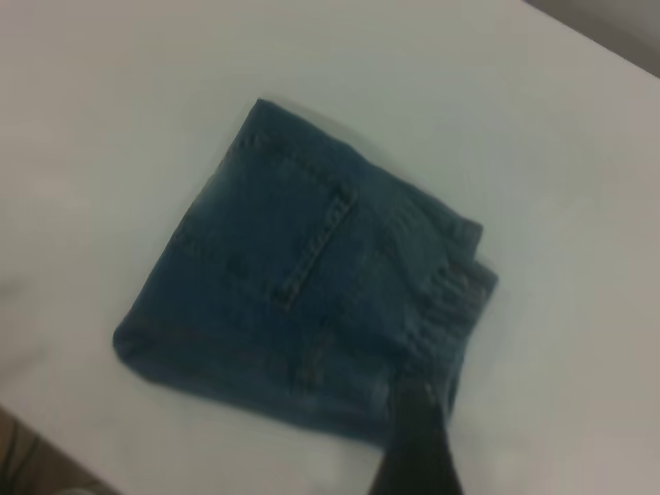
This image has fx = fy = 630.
- How wide must the gripper open to fit around the denim at (312, 283) (cm)? Answer in JSON.
- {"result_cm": 28.2}
